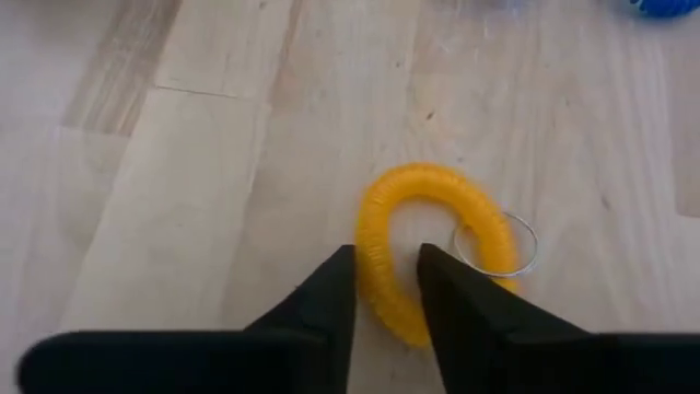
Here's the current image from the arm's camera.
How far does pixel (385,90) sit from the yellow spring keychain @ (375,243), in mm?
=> approximately 41 mm
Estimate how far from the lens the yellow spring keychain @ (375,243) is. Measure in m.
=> approximately 0.082 m
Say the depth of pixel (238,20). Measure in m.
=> approximately 0.095 m
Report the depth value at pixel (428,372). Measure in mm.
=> approximately 81 mm
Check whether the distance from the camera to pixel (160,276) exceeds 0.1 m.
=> no
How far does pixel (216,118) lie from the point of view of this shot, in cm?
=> approximately 9.0 cm
